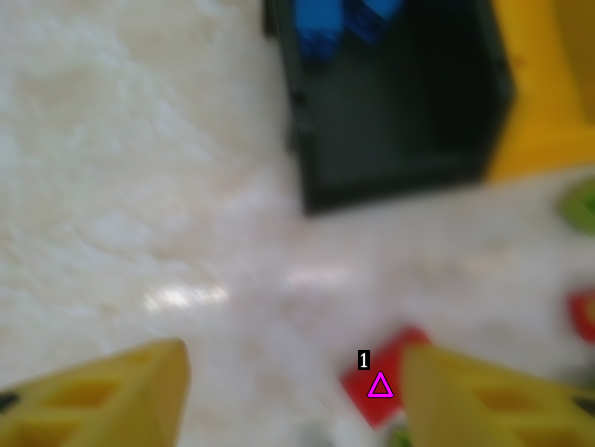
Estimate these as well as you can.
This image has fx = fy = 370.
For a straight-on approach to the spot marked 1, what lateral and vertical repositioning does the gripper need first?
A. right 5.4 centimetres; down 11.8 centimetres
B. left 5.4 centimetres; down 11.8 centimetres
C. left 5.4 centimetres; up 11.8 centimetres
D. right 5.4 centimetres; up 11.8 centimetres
A
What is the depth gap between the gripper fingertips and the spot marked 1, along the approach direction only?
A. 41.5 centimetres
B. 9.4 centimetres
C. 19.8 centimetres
B
